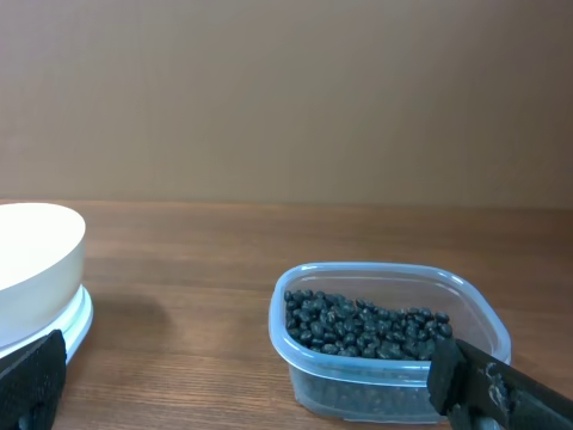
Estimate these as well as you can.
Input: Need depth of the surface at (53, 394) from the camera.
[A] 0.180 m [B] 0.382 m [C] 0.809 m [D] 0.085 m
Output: D
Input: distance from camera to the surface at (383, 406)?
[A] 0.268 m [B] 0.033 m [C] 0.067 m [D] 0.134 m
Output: A
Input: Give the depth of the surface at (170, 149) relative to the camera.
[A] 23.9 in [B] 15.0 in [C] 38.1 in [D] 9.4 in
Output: A
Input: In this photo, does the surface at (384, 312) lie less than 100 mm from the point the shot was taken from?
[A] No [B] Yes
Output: A
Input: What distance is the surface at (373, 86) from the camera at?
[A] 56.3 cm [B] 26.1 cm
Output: A
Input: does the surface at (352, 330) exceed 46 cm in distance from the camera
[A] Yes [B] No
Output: B
